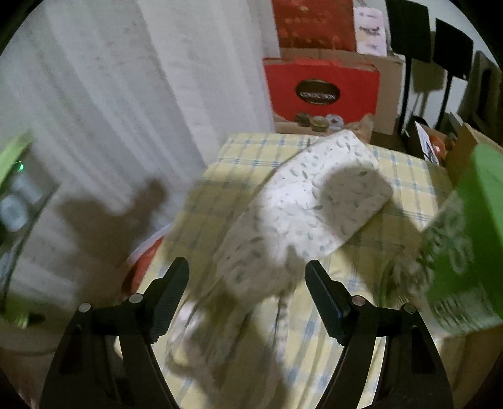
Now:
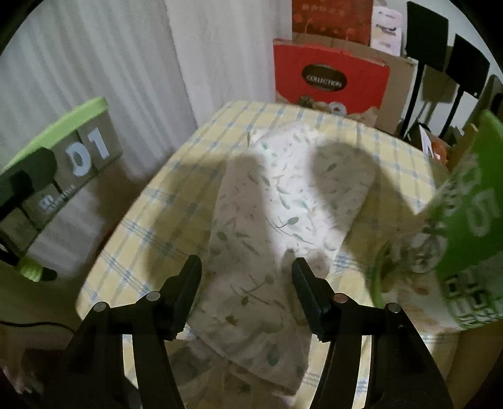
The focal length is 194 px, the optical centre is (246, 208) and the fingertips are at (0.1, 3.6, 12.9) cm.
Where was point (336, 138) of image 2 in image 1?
[340, 163]
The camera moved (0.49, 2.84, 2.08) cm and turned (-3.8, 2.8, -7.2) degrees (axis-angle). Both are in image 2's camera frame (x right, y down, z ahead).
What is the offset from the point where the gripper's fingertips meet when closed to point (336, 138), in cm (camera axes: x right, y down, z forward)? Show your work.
Same point in image 1: (340, 163)
Lens distortion: too large to triangulate
Depth by eye: about 21.3 cm
Right of the camera: about 11.3 cm
Down from the camera: about -8.8 cm
Offset = (right, down, depth) - fingertips = (11.3, -8.8, 21.3) - (0.1, 3.6, 12.9) = (11.2, -12.4, 8.4) cm
Between the fingers? no
